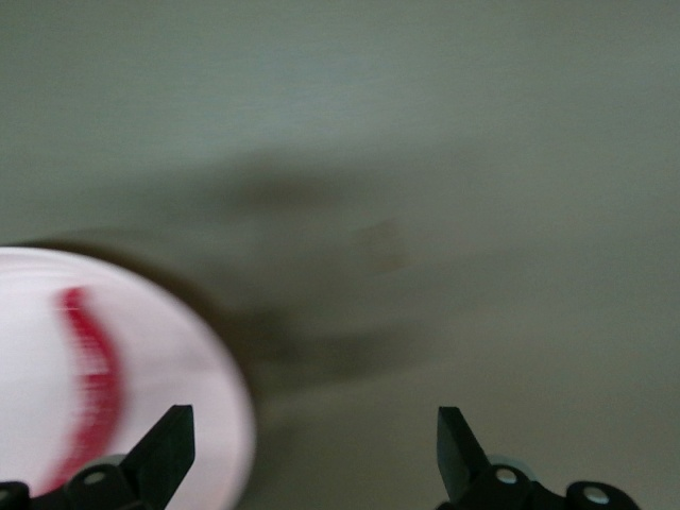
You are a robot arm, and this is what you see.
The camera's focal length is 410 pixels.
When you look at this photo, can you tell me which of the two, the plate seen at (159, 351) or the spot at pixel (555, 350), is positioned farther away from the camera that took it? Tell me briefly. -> It would be the spot at pixel (555, 350).
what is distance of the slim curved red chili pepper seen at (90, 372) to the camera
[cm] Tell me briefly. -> Roughly 21.9 cm.
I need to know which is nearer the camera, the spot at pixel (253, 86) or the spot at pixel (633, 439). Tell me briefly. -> the spot at pixel (253, 86)
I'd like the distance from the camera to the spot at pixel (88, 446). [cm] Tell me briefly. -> 22.9 cm from the camera.
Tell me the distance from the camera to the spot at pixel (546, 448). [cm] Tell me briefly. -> 27.9 cm, roughly.
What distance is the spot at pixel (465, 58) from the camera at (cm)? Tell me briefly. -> Its depth is about 21.0 cm.
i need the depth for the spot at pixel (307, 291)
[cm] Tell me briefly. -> The spot at pixel (307, 291) sits about 22.9 cm away.
